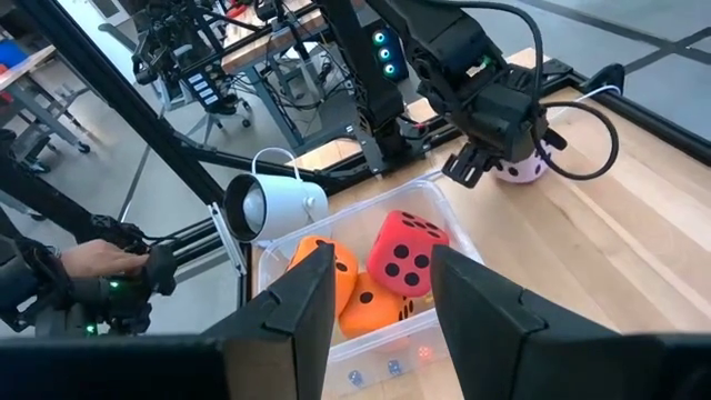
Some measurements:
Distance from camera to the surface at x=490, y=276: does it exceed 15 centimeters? no
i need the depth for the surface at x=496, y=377 Maybe 7.0 centimeters.
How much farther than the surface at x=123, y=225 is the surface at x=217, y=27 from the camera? About 122.0 centimeters.
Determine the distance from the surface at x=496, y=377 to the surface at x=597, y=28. I get 282.5 centimeters.
